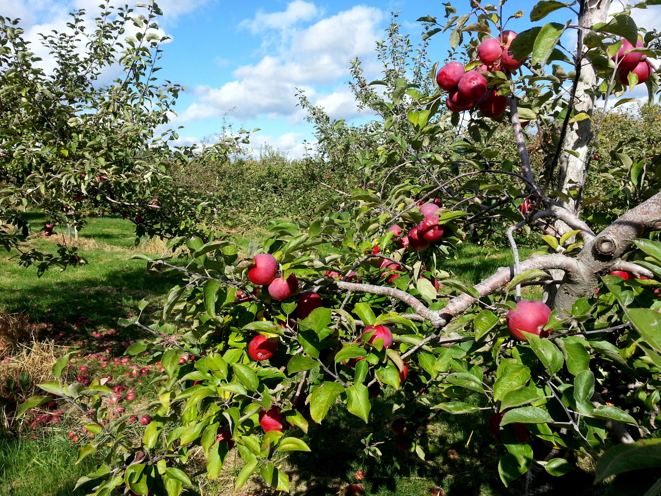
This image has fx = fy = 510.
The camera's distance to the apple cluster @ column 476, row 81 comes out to 37.1 inches.
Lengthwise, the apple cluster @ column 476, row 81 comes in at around 7.9 inches.
